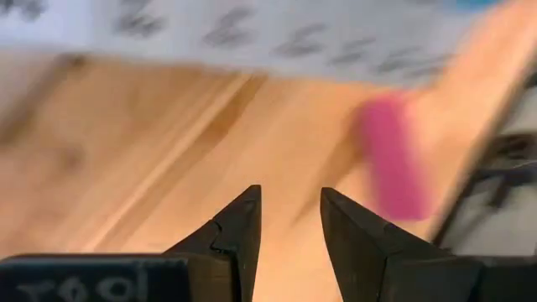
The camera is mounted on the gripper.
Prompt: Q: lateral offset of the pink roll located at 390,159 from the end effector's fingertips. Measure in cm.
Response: Right by 9.1 centimetres

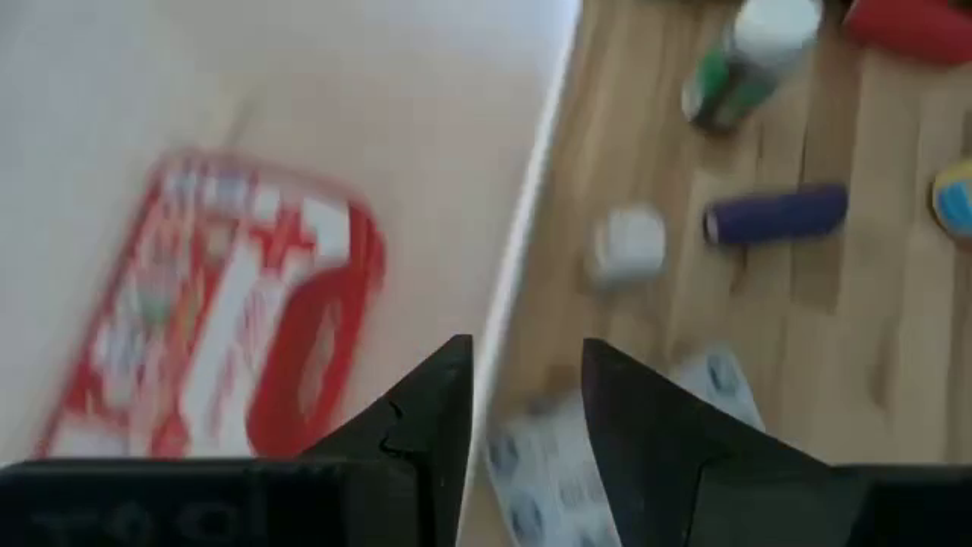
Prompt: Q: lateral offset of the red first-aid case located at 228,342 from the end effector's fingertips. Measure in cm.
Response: Left by 18.1 centimetres

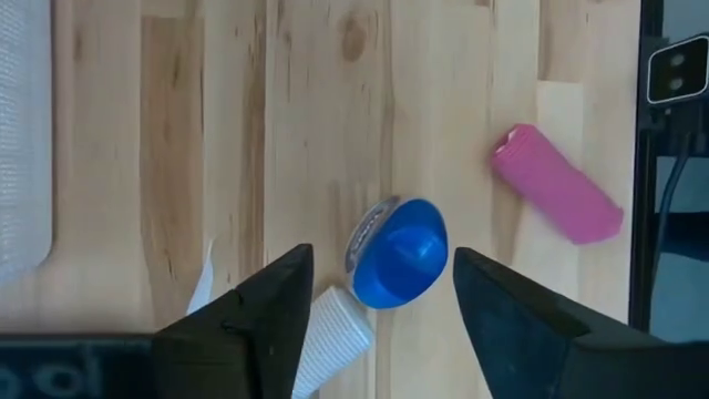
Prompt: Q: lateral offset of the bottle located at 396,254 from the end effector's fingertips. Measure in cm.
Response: Right by 1.0 centimetres

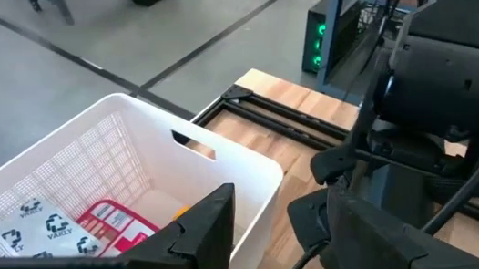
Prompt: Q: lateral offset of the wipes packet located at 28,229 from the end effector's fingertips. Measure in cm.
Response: Left by 28.5 centimetres

